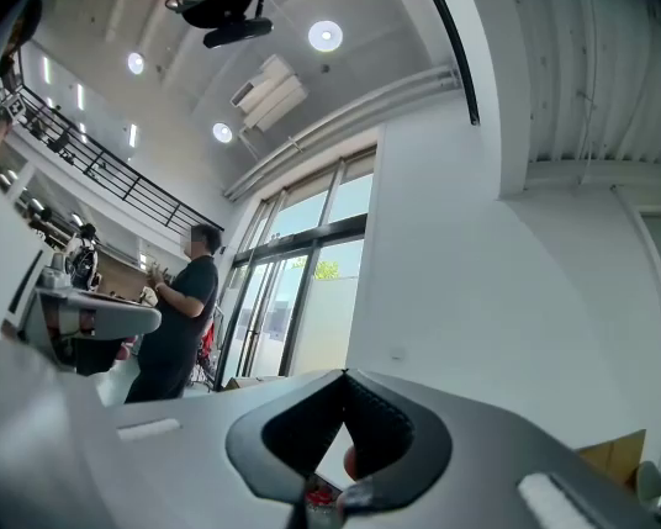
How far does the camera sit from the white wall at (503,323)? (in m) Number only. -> 0.751
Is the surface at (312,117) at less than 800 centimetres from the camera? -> Yes
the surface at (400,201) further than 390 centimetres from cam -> No
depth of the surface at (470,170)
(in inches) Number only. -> 50.8
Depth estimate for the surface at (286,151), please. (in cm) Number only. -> 386.4
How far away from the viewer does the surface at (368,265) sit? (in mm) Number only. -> 1503
